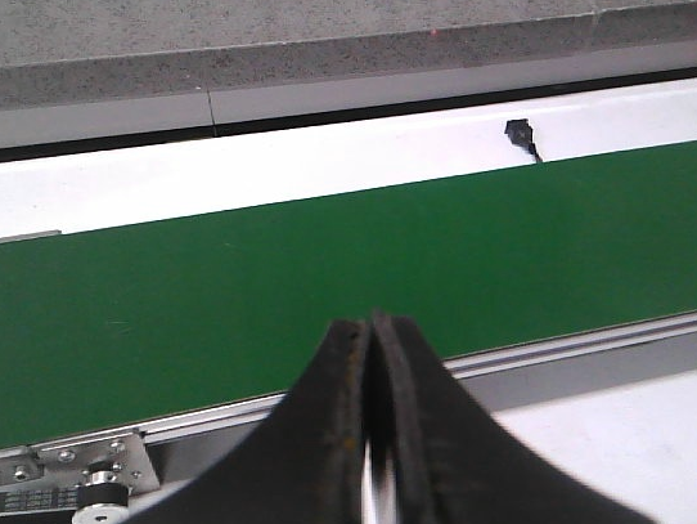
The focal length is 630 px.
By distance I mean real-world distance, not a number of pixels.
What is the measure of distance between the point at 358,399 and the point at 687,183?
443 millimetres

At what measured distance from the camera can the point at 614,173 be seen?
46.1cm

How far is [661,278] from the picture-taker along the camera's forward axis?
0.395m

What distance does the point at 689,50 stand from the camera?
65.0 centimetres

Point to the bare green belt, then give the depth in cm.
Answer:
(340, 282), 39.9 cm

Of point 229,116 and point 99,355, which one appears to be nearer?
point 99,355

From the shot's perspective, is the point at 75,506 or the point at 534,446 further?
the point at 534,446

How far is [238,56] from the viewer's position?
0.546 meters

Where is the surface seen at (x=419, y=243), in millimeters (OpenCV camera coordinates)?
(48, -12, 420)

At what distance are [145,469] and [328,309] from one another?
13.3 cm

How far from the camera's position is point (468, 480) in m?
0.069

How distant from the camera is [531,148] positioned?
59.3 cm

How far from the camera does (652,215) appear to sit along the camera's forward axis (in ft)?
1.415

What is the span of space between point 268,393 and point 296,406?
26.9cm

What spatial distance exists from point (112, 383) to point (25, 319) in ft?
0.248

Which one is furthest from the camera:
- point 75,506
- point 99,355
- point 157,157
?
point 157,157

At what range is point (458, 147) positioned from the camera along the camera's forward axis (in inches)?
23.66

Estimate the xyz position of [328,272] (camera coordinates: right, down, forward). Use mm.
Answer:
(-13, 6, 405)
